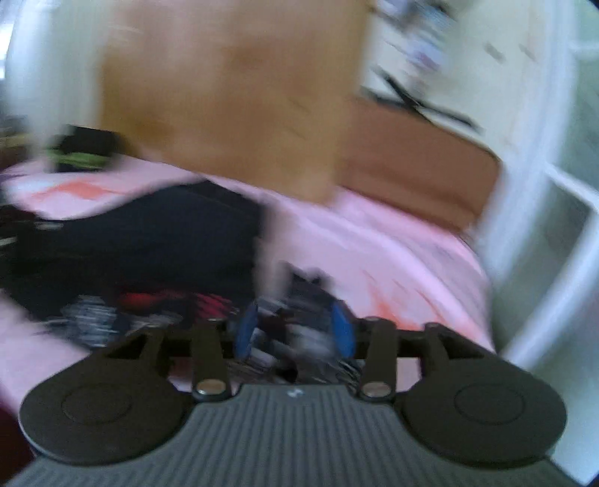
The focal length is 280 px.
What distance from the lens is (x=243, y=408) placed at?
5.1 cm

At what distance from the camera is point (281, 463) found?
0.123 ft

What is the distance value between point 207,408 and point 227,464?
1.6 centimetres

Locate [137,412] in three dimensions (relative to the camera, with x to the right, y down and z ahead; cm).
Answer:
(-3.5, 3.2, 4.4)

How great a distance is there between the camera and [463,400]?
49 millimetres

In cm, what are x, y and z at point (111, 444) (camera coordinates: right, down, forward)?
(-3.6, 3.5, 3.4)

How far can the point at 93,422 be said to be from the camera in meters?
0.038

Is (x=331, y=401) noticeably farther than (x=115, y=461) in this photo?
Yes

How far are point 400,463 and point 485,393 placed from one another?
0.029 metres

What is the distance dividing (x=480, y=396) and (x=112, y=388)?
0.279 ft

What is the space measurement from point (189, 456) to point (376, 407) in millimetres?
39

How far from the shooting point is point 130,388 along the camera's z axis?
5.1 cm

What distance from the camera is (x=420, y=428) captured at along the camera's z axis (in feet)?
0.142

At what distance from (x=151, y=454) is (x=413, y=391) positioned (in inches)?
2.21

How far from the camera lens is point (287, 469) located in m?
0.036

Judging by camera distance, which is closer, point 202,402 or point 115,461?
point 115,461

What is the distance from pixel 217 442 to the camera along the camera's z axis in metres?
0.041

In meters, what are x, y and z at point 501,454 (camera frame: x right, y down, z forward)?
(0.037, 0.037, 0.032)

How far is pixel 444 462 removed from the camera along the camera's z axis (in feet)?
0.113

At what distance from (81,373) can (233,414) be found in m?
0.044
